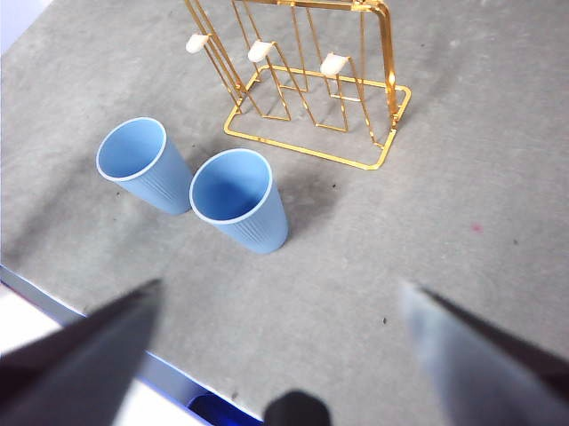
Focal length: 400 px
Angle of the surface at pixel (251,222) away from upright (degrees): 3°
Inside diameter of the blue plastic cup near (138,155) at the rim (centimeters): 7.6 cm
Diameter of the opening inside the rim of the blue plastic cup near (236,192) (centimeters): 7.8 cm
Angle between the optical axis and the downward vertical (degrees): 31°
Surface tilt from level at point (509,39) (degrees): 0°
